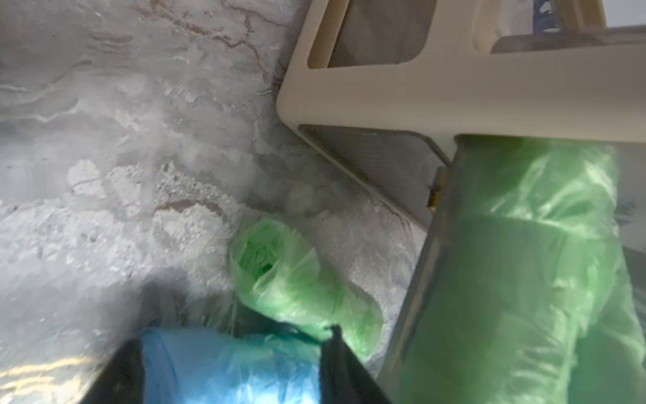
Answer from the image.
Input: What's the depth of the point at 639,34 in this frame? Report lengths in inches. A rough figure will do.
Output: about 5 in
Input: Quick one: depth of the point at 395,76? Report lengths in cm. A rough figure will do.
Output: about 16 cm
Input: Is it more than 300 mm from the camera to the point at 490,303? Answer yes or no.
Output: no
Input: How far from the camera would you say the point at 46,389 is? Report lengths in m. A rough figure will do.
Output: about 0.14 m
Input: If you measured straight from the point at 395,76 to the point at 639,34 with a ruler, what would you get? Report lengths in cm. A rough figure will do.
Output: about 7 cm
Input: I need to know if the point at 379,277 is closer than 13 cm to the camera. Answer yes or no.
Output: no
